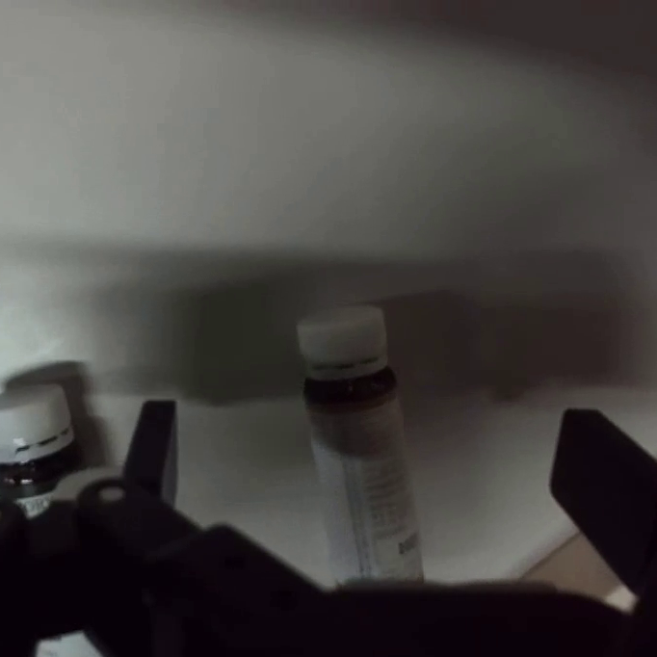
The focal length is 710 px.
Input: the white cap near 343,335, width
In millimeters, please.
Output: 21
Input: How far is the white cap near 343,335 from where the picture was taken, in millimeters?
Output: 173
